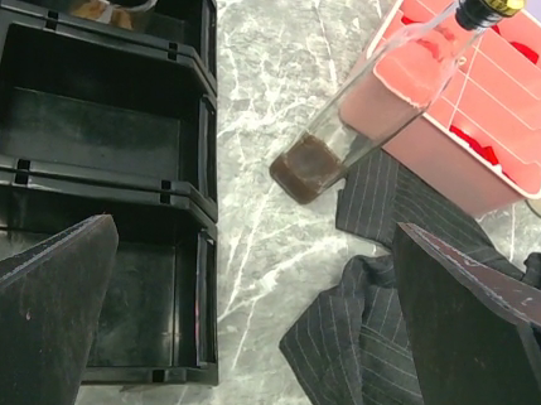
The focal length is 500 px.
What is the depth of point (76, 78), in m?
0.395
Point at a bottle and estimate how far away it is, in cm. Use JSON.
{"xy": [329, 146], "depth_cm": 39.3}
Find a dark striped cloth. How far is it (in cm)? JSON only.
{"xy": [346, 351], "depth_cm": 36.9}
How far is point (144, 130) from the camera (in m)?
0.436
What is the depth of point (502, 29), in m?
0.682
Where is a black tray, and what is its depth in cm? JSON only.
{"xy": [155, 338], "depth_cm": 36.7}
